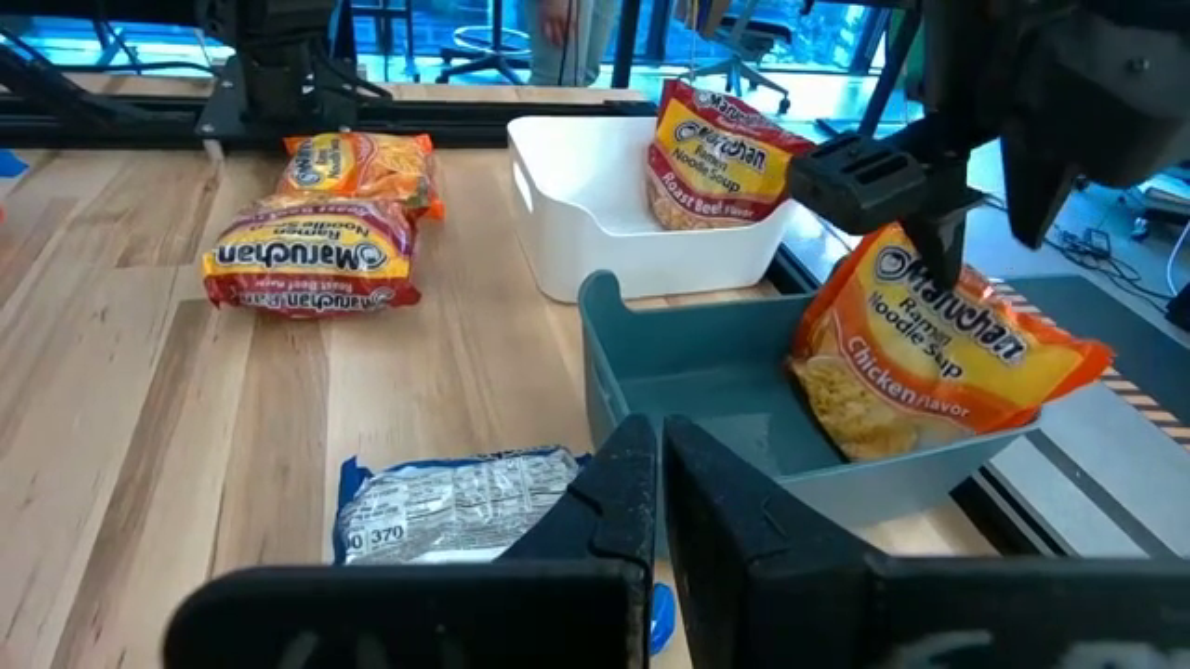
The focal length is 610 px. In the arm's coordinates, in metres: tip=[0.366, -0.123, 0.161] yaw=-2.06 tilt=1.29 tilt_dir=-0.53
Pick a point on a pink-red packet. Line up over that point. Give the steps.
Pink-red packet: pixel (716, 157)
Going straight down, the gripper lands: below the image
Error right in the image ≈ 0.079 m
Error up in the image ≈ 0.363 m
Image right, in the arm's axes = (cos(yaw), sin(yaw)) = (cos(-2.06), sin(-2.06)) = (-0.470, -0.883)
Image up, in the arm's axes = (-sin(yaw), cos(yaw)) = (0.883, -0.470)
Move = error right · image right + error up · image up = 0.079 · (-0.470, -0.883) + 0.363 · (0.883, -0.470) = (0.283, -0.240) m
Goal = tip + move = (0.366, -0.123) + (0.283, -0.240) = (0.649, -0.363) m
Length of the move = √(0.283² + (-0.240)²) = 0.371 m
Lined up before the move (within 0.02 m)? 0.371 ≥ 0.02, so no
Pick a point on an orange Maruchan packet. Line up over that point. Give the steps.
Orange Maruchan packet: pixel (939, 354)
Going straight down, the gripper lands: below the image
Error right in the image ≈ 0.164 m
Error up in the image ≈ 0.155 m
Image right, in the arm's axes = (cos(yaw), sin(yaw)) = (cos(-2.06), sin(-2.06)) = (-0.470, -0.883)
Image up, in the arm's axes = (-sin(yaw), cos(yaw)) = (0.883, -0.470)
Move = error right · image right + error up · image up = 0.164 · (-0.470, -0.883) + 0.155 · (0.883, -0.470) = (0.060, -0.218) m
Goal = tip + move = (0.366, -0.123) + (0.060, -0.218) = (0.426, -0.341) m
Length of the move = √(0.060² + (-0.218)²) = 0.226 m
Lined up before the move (within 0.02 m)? 0.226 ≥ 0.02, so no
